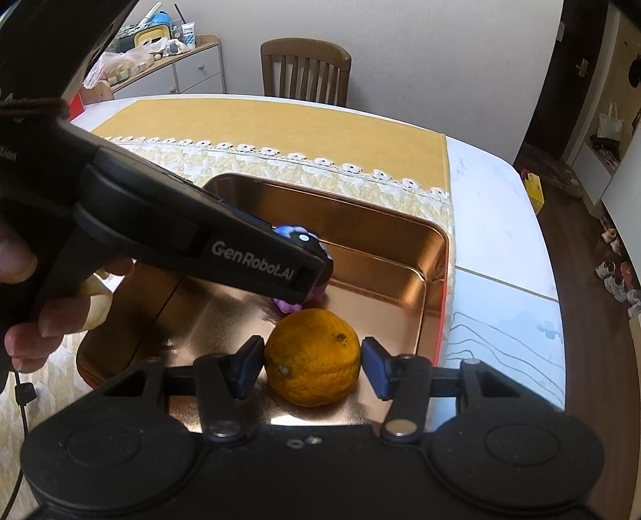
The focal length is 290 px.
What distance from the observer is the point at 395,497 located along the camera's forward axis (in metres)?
0.04

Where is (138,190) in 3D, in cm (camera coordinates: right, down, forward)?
(-4.3, -2.0, 6.2)

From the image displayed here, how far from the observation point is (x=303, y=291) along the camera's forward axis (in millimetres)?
109

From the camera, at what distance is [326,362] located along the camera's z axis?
0.12 m

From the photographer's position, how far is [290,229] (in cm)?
19.0

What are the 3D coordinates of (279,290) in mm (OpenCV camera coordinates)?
(-12, 6, 103)

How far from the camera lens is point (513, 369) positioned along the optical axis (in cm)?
19.0

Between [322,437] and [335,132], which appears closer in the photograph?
[322,437]

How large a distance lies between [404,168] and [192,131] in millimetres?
318

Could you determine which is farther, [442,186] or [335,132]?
[335,132]

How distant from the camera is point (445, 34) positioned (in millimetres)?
696

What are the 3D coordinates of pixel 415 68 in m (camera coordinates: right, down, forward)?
(0.364, -0.737, 0.843)

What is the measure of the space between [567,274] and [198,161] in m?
1.76

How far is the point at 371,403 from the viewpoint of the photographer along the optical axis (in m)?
0.17

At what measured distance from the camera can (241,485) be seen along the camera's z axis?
0.136ft

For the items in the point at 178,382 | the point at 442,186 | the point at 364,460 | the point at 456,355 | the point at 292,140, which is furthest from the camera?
the point at 292,140

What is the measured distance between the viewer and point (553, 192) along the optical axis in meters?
1.66

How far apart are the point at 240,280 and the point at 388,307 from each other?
0.516 ft

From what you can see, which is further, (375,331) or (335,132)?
(335,132)

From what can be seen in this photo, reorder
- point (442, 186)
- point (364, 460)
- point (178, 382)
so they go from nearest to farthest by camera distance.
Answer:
point (364, 460), point (178, 382), point (442, 186)

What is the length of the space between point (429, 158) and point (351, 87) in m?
0.85

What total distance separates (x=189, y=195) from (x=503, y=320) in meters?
0.25

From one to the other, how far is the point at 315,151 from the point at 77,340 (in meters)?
0.34
